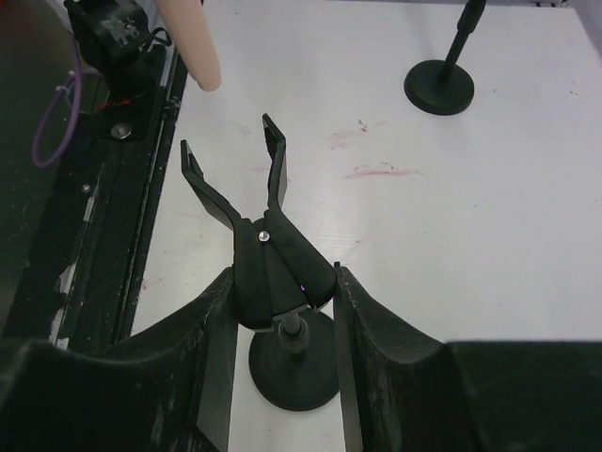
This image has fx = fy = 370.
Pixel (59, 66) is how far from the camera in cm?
59.9
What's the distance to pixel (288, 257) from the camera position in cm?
13.3
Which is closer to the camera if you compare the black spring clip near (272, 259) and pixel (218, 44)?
black spring clip near (272, 259)
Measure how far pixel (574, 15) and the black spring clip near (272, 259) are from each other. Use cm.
86.2
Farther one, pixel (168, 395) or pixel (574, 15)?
pixel (574, 15)
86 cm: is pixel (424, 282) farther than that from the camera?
no
